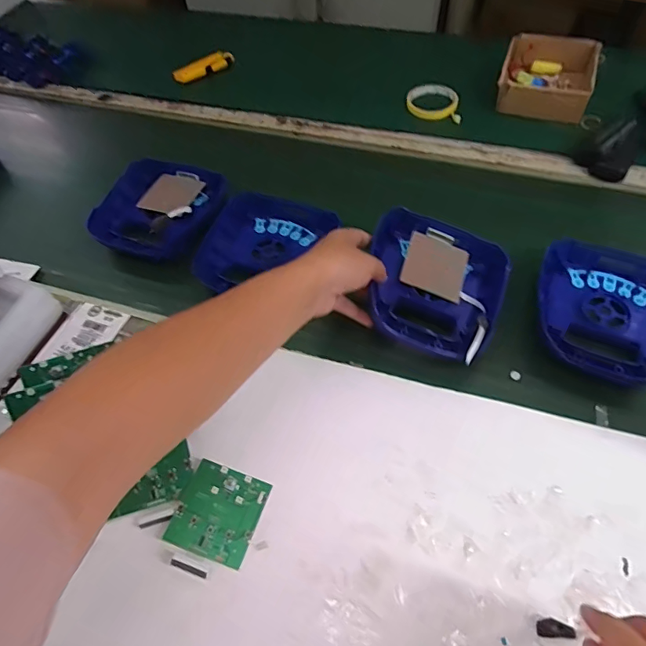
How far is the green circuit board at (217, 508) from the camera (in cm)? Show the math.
Opposite edges: (234, 469), (198, 556)
True size parallel to the image plane ≈ 8.8 cm
Size in the image = √((234 - 198)² + (556 - 469)²) = 94 px
Focal length ≈ 470 px
Depth = focal length · true size / size in the image = 470 · 8.8 / 94 = 44.0 cm
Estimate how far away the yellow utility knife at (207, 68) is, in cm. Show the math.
Opposite edges: (173, 78), (233, 55)
True size parallel to the image plane ≈ 12.8 cm
Size in the image = √((233 - 173)² + (78 - 55)²) = 64 px
Depth = focal length · true size / size in the image = 470 · 12.8 / 64 = 94.0 cm
